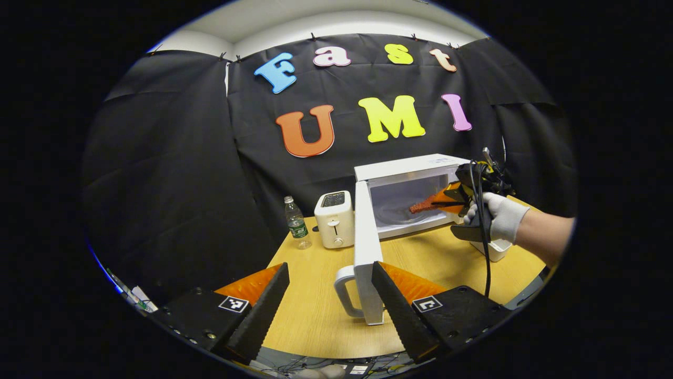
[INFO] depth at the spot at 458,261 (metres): 0.316
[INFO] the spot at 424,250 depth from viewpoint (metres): 0.406
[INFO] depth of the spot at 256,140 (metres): 0.762
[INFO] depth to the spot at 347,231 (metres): 0.498
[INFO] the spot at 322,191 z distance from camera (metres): 0.850
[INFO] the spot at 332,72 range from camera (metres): 0.702
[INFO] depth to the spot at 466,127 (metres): 0.734
